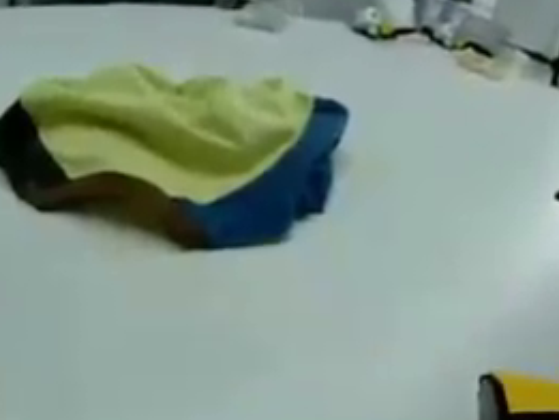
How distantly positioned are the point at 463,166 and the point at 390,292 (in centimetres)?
31.1

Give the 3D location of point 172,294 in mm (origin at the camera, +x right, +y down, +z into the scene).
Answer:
(-62, 51, 261)

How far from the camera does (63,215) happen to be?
0.971ft

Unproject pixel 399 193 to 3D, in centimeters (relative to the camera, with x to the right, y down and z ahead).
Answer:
(11.8, -1.5, 43.8)

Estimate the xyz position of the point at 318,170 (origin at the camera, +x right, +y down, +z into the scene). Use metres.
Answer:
(0.033, -0.034, 0.387)

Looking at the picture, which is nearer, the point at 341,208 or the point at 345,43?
the point at 341,208

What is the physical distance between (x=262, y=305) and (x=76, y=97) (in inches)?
8.90

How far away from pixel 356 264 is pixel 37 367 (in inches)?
8.79

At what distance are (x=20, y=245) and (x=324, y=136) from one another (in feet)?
0.898

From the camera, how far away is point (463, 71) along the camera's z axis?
123.0 cm

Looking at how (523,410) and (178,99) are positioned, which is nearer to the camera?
(523,410)

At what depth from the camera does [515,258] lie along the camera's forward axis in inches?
15.07

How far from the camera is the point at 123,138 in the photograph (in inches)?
13.80

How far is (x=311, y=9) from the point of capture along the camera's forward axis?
1528 millimetres

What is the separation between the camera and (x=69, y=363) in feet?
0.657

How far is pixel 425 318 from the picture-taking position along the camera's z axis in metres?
0.291

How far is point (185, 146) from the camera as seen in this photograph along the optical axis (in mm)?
369

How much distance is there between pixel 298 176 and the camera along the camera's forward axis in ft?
1.193

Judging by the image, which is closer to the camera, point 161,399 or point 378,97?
point 161,399

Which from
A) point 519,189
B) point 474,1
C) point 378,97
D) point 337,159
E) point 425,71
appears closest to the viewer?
point 337,159

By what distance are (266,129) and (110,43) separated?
0.453 meters

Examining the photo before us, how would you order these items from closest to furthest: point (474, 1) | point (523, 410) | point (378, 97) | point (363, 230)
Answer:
point (523, 410) < point (363, 230) < point (378, 97) < point (474, 1)

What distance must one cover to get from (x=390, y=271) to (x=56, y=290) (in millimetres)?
228
